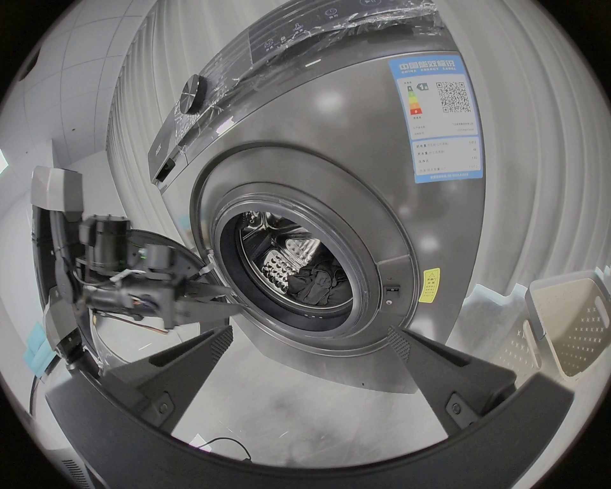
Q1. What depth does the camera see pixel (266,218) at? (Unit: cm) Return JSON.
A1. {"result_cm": 62.0}

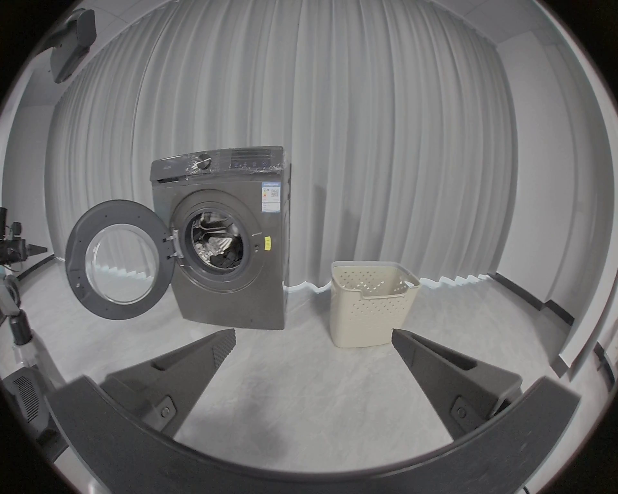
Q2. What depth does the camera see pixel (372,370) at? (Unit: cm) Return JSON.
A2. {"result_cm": 58.7}

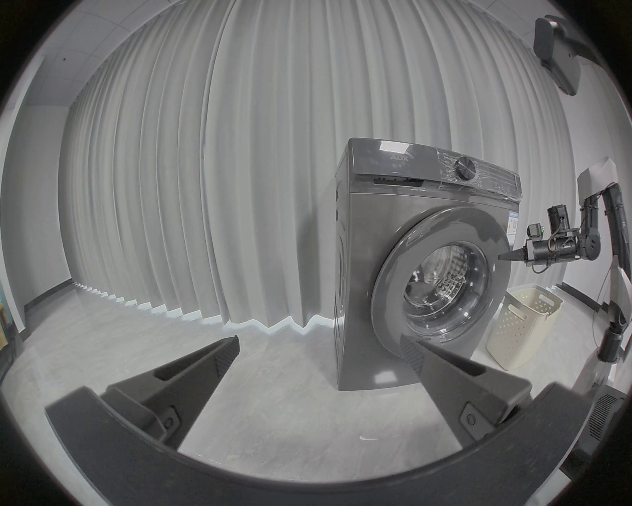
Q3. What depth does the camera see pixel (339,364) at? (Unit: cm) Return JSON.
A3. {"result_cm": 54.6}

